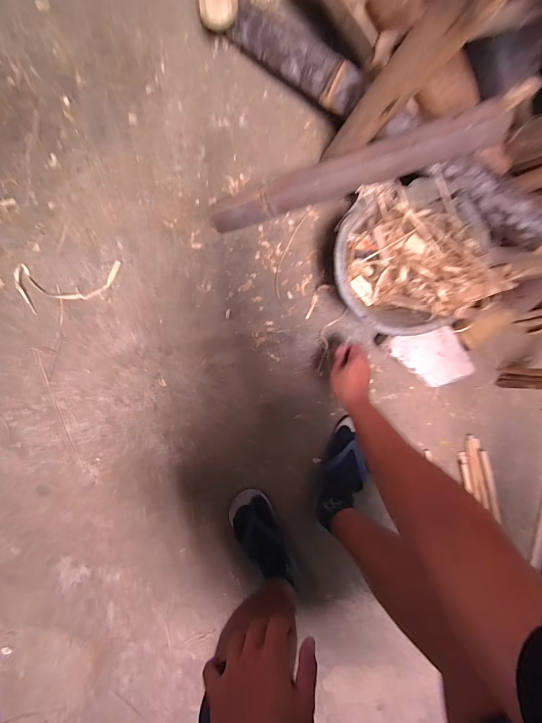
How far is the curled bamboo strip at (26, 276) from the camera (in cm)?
74.7
